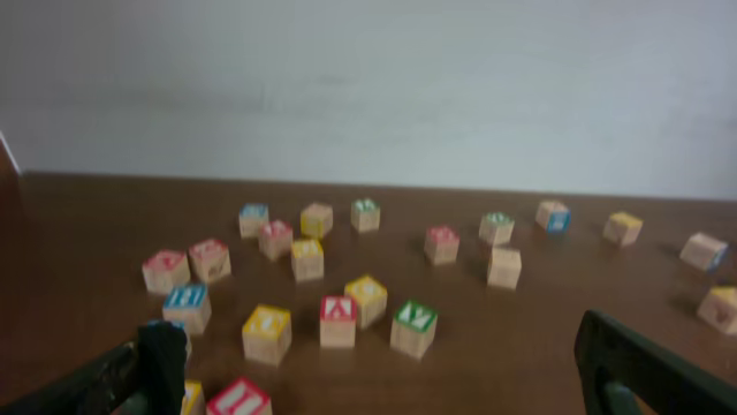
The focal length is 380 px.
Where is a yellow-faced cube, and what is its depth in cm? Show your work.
Pixel: (267, 327)
Endpoints: (261, 361), (272, 307)
Size in pixels = sqrt((272 - 261)^2 + (361 - 307)^2) = 55 px
Physical size: about 4.3 cm
Depth = focal length * physical size / size in pixels = 380 * 4.3 / 55 = 29.7 cm
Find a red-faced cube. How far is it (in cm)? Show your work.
Pixel: (441, 238)
Endpoints: (441, 226), (441, 263)
Size in pixels = 263 - 226 = 37 px
Physical size: about 4.4 cm
Depth = focal length * physical size / size in pixels = 380 * 4.4 / 37 = 45.2 cm
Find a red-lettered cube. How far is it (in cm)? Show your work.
Pixel: (242, 399)
Endpoints: (217, 395), (267, 395)
Size in pixels = 267 - 217 = 50 px
Physical size: about 3.3 cm
Depth = focal length * physical size / size in pixels = 380 * 3.3 / 50 = 25.1 cm
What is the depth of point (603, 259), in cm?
46.8
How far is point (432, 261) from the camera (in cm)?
44.4
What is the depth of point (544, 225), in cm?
53.2
